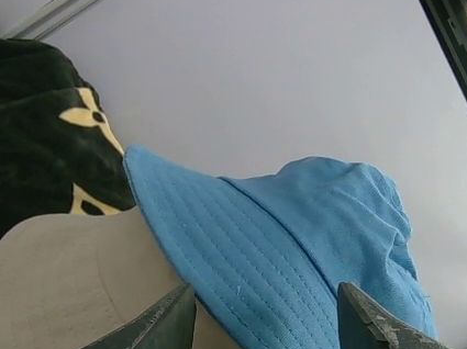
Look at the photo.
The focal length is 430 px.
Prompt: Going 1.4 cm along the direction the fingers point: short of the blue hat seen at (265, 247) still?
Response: yes

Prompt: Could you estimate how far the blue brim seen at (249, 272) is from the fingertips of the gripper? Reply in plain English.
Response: It's 2.1 cm.

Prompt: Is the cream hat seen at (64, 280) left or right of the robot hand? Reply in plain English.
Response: Should be left.

